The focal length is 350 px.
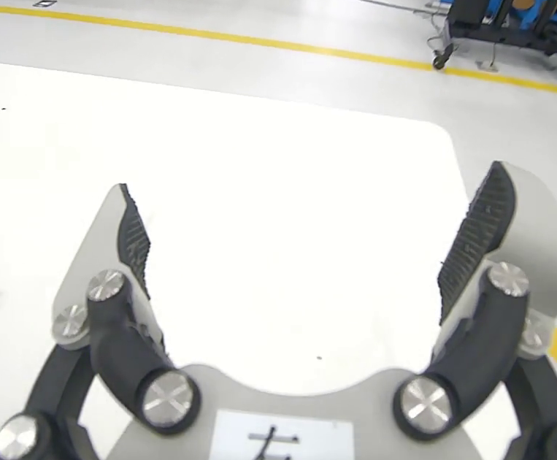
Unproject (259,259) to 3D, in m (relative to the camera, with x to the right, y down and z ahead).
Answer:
(-0.014, 0.025, 0.330)

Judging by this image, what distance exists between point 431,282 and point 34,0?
307.8 centimetres

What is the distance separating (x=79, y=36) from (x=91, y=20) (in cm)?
22.2

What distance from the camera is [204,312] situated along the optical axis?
30.0 cm

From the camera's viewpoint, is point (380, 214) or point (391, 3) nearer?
point (380, 214)

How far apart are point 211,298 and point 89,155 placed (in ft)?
0.733

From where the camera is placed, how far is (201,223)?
13.63 inches

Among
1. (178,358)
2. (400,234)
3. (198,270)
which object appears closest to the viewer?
(178,358)

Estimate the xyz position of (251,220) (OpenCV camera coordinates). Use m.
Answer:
(-0.023, -0.010, 0.352)

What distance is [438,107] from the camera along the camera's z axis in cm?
169.8

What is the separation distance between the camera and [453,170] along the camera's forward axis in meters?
0.409

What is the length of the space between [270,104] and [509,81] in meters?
2.112

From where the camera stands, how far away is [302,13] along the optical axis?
2.338 metres

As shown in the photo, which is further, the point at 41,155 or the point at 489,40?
the point at 489,40

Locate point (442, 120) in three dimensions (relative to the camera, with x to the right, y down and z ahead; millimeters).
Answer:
(823, -538, 1631)

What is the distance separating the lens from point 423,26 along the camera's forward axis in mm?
2319

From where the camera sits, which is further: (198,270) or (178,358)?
(198,270)

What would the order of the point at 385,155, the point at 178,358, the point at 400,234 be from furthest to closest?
the point at 385,155 > the point at 400,234 > the point at 178,358

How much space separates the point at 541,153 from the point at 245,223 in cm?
174.4

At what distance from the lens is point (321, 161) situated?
0.402 metres

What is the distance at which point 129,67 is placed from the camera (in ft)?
5.793

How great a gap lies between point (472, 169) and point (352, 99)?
0.671 m

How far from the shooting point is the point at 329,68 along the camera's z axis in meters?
1.884
